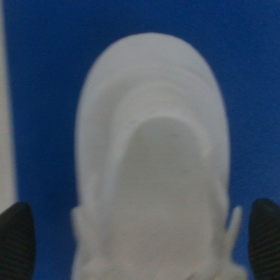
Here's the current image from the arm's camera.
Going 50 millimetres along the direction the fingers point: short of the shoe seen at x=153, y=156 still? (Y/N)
N.
